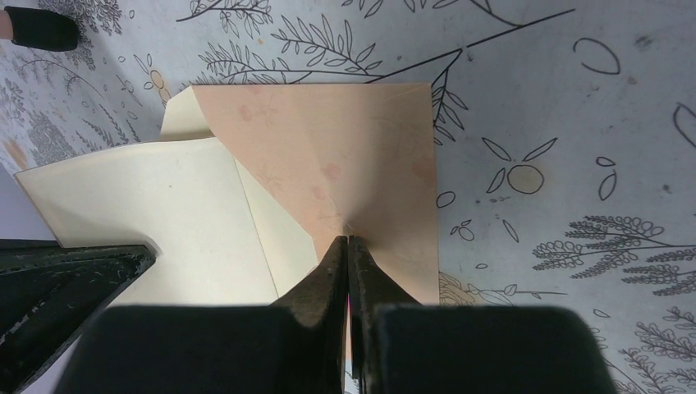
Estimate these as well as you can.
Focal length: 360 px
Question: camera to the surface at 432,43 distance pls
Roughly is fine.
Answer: ~9 cm

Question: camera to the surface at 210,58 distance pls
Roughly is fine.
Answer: ~14 cm

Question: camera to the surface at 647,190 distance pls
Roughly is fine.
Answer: ~8 cm

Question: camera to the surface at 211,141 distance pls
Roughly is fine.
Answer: ~17 cm

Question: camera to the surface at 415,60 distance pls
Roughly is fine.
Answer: ~10 cm

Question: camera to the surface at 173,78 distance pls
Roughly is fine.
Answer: ~16 cm

